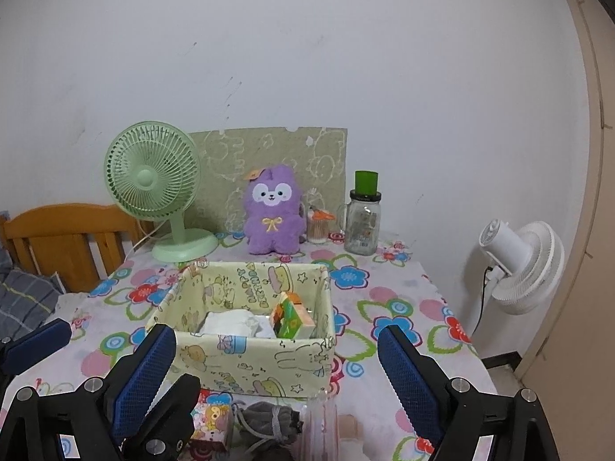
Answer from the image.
Suppose the orange-green pack is dragged straight away from the green desk fan. Which way does it move in the camera's view, right or left? right
On a mirror-reversed display of this view, which side of the orange-green pack would the green desk fan show up on, left or right? right
If the gripper always grabs whichever remaining object is closest to the camera, would it grab the purple plush later than the white wad? yes
Pushing the wooden headboard near (70,238) leftward: does that bring it nearer the image centre? no
Zoomed in at the top of this image and scrolling down, which of the purple plush or the orange-green pack comes into view first? the purple plush
First claim: the purple plush is not nearer the camera than the orange-green pack. Second claim: the orange-green pack is not nearer the camera than the purple plush. Which is accurate, the second claim or the first claim? the first claim
